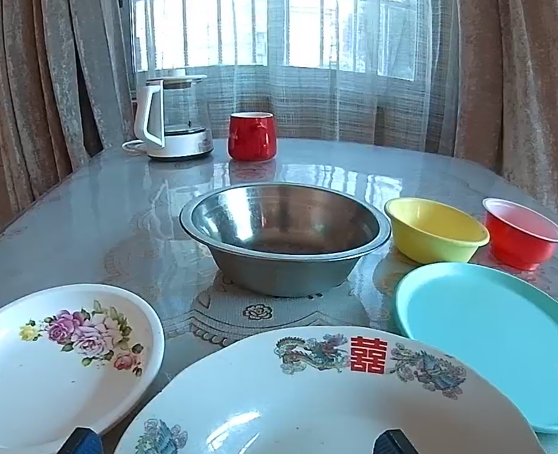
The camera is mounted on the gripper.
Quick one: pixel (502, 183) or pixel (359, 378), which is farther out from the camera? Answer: pixel (502, 183)
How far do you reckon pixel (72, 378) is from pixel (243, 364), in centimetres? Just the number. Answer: 11.2
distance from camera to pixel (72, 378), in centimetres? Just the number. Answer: 19.4
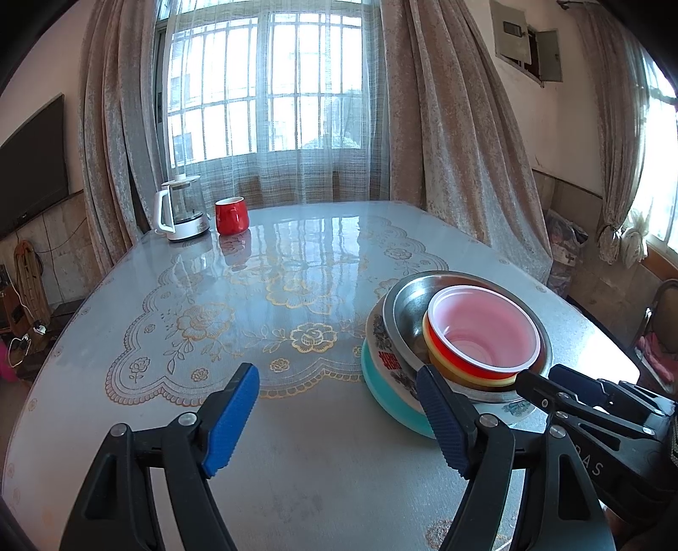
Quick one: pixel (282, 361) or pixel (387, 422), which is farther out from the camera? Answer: pixel (282, 361)
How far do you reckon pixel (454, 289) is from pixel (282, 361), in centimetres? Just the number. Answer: 19.9
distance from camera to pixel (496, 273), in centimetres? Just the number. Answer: 45.5
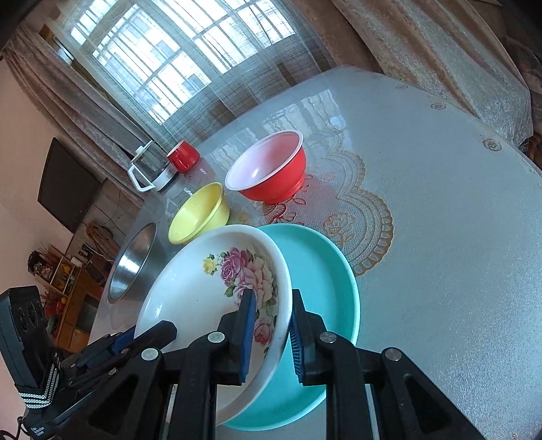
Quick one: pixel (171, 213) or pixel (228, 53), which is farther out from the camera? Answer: pixel (228, 53)
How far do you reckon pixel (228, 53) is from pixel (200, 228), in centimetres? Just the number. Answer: 96.6
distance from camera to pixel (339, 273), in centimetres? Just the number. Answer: 15.8
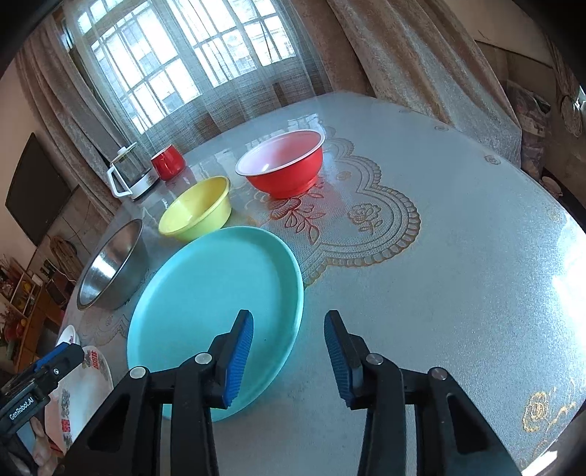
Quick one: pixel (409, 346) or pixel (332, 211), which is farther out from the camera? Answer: pixel (332, 211)
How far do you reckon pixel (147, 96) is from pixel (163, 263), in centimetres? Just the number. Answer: 120.8
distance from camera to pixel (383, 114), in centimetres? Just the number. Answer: 36.7
